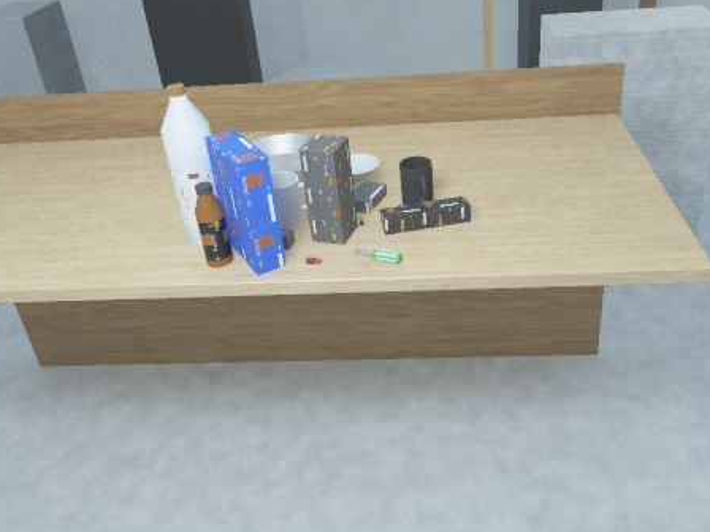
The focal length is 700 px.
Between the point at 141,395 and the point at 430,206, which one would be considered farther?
the point at 141,395

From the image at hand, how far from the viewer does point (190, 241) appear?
1405 millimetres

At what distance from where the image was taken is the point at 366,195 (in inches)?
56.94

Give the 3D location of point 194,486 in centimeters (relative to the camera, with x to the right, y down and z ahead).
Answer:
(-43.0, 59.1, 195.0)

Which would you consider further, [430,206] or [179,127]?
[430,206]

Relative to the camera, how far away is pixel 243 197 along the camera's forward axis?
1.195 metres

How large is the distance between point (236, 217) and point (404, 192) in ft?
1.173

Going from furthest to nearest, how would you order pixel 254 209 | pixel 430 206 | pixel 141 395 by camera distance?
pixel 141 395, pixel 430 206, pixel 254 209

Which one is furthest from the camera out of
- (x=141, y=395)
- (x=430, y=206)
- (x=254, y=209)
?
(x=141, y=395)

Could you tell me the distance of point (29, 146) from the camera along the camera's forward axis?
1944mm

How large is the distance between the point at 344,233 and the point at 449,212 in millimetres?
207

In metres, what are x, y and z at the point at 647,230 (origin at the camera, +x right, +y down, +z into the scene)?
(0.544, -0.066, 1.281)

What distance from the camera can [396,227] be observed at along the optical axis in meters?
1.352

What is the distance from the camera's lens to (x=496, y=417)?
80.25 inches

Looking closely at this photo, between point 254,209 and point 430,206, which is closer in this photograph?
point 254,209

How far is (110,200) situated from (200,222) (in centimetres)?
44.1

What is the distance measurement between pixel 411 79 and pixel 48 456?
148.6 centimetres

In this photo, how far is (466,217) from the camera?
1364mm

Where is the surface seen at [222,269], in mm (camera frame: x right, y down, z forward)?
(-244, 6, 1312)

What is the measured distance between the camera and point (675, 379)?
2086 mm

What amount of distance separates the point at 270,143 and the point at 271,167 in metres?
0.089

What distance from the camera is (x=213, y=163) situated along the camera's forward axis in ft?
4.244

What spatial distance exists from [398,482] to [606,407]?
25.33 inches
